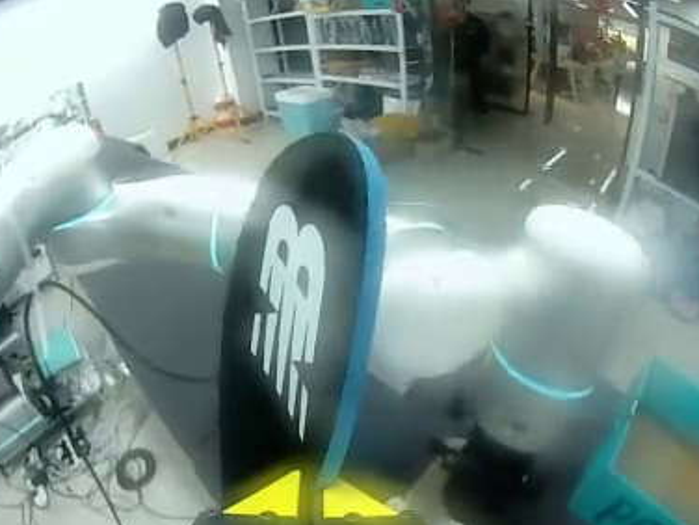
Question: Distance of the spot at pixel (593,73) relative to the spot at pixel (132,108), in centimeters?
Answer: approximately 636.2 centimeters

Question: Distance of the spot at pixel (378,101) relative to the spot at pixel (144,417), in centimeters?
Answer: approximately 340.8 centimeters

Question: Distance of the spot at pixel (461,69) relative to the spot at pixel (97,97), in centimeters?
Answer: approximately 389.6 centimeters

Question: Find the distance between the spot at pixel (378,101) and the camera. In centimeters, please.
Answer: approximately 369.8 centimeters

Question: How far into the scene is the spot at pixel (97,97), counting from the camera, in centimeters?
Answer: approximately 340.7 centimeters

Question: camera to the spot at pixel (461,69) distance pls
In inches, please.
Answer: approximately 147.9 inches

